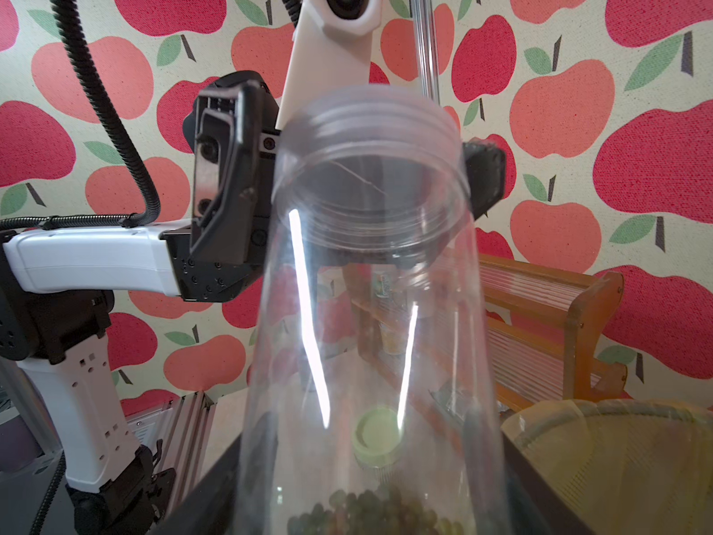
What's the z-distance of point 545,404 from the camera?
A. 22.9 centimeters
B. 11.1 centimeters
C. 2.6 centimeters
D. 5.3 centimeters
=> A
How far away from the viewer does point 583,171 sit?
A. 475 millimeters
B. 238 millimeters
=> A
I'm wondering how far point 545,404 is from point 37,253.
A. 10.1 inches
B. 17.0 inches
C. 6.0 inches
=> B
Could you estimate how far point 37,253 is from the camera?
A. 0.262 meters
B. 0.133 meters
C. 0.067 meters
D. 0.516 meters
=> A
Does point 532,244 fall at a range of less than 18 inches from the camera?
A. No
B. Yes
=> A
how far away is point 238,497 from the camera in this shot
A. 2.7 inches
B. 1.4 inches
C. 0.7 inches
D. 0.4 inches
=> A
